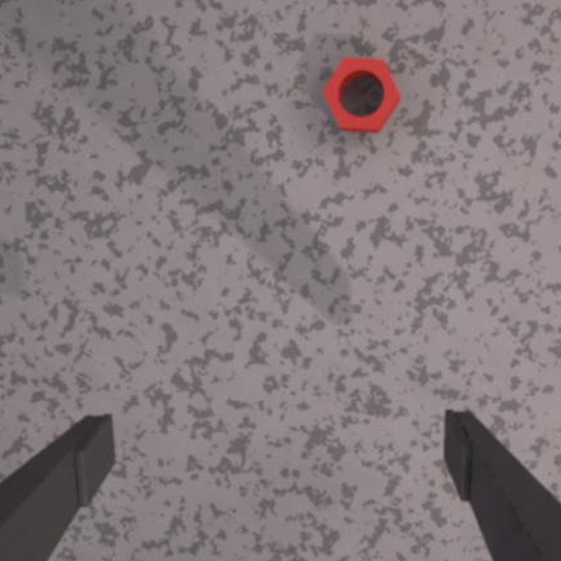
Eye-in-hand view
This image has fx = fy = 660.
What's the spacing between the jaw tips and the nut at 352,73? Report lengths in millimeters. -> 102 mm
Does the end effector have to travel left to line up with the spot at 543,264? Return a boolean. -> false
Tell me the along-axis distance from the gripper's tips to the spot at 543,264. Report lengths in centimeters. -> 3.6 cm
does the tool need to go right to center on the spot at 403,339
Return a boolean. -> true
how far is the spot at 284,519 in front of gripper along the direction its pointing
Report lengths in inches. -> 1.5 in
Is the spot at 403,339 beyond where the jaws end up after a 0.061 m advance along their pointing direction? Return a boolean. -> false
